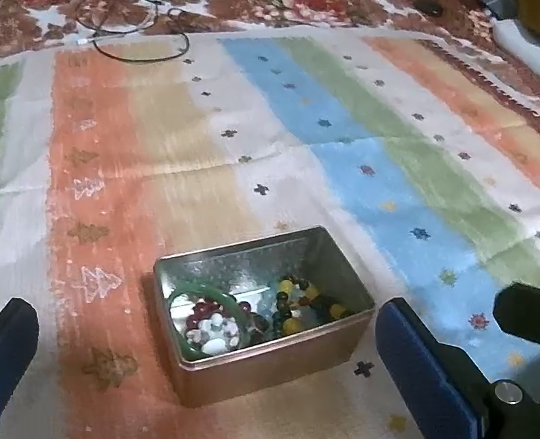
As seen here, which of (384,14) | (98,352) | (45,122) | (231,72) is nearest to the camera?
(98,352)

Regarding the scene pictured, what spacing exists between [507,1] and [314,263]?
129.0 centimetres

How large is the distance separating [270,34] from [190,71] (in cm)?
26.5

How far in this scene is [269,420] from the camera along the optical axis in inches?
10.85

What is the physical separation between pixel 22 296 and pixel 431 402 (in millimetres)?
334

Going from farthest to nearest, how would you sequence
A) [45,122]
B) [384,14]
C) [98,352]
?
[384,14], [45,122], [98,352]

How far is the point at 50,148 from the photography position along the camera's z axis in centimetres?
46.4

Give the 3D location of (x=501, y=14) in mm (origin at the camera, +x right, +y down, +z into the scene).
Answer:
(776, -628, 1091)

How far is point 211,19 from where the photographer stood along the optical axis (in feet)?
2.773

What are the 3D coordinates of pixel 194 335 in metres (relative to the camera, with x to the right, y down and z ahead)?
(-0.056, 0.090, 0.312)

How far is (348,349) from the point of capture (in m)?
0.305

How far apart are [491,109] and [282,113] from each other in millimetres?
450

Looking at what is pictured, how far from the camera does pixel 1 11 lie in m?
0.742

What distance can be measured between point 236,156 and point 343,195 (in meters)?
0.136

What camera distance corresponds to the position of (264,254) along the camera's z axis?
0.335 metres

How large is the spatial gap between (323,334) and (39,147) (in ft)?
1.340

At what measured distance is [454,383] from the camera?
79 millimetres

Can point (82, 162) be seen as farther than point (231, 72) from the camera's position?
No

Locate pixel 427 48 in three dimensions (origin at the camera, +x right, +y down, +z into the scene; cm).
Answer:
(39.9, -40.3, 91.9)

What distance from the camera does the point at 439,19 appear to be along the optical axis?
1.055 metres

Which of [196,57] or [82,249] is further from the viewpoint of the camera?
[196,57]

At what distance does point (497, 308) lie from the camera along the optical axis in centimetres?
12.2

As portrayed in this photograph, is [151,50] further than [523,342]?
Yes
